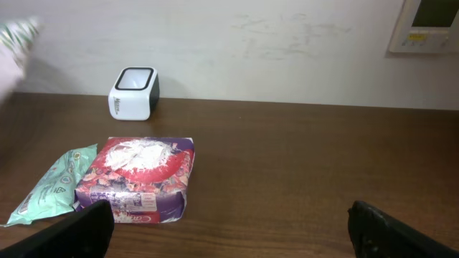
> Euclidean distance, fingertips → the green packet? Tell me briefly.
0.281 m, roughly.
